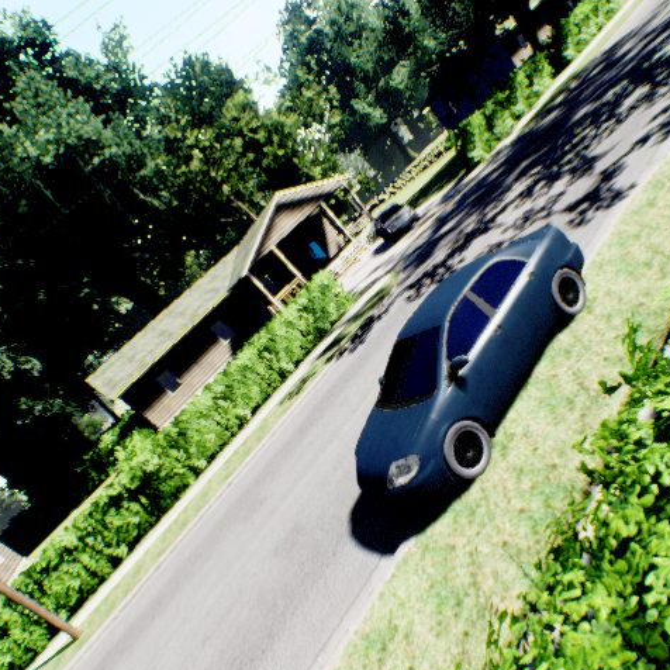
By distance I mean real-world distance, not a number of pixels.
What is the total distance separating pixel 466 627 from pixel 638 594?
6.70 ft

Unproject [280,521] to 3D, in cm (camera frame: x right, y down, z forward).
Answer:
(-106, 372, 874)

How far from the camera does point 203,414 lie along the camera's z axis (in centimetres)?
1681

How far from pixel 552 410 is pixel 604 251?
3.69 metres

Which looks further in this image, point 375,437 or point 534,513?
point 375,437

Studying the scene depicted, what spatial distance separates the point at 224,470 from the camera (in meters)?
14.3

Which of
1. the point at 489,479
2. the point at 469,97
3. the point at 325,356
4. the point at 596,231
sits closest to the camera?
the point at 489,479

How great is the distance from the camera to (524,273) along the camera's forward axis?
6.38m

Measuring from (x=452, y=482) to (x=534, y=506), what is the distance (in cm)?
103

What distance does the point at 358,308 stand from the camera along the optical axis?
733 inches

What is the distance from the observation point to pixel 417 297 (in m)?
14.0

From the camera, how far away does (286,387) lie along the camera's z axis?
1708 centimetres

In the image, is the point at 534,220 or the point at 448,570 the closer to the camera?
the point at 448,570

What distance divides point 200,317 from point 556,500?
29073 mm

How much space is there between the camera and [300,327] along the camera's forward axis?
19118mm

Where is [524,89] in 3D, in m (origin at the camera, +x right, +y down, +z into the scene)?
(11.20, -14.30, 27.08)

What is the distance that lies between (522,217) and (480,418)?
8.81 m

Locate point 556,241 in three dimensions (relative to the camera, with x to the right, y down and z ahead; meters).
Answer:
(3.37, -1.40, 6.75)

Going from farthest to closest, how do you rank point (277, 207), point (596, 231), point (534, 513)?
1. point (277, 207)
2. point (596, 231)
3. point (534, 513)

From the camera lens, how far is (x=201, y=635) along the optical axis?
7.52 m

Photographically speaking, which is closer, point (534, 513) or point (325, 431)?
point (534, 513)

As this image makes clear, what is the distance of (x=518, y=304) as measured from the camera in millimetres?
6128

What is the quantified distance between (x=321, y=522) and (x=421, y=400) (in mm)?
3324
